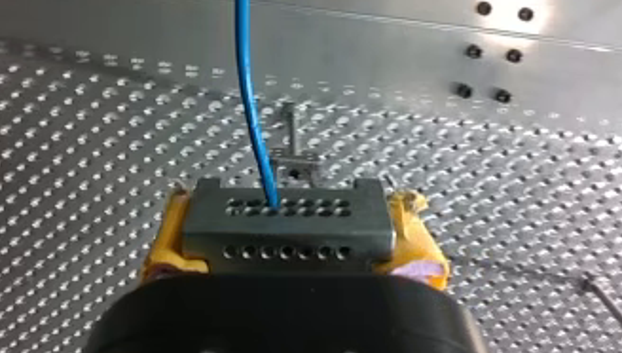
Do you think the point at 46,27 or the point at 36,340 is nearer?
the point at 46,27

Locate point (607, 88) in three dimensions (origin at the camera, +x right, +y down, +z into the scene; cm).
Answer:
(23.4, -6.9, 46.3)

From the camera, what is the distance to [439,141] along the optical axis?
0.48 meters

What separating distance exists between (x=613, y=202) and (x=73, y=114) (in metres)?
0.46

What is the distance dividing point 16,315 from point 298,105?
343 mm

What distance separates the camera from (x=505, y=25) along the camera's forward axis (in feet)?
1.46

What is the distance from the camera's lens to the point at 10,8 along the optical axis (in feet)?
1.40

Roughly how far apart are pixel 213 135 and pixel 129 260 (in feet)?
0.48

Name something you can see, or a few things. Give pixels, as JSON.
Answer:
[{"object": "grey connector", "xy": [283, 224]}]

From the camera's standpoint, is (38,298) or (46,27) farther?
(38,298)

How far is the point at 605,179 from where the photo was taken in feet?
1.63

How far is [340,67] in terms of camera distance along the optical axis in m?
0.45

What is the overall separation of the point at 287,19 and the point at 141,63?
120 millimetres

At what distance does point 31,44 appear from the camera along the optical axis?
1.439 feet

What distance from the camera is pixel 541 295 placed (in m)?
0.54

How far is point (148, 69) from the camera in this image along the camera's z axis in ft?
1.48

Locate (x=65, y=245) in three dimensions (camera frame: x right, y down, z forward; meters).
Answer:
(-0.223, 0.063, 0.511)
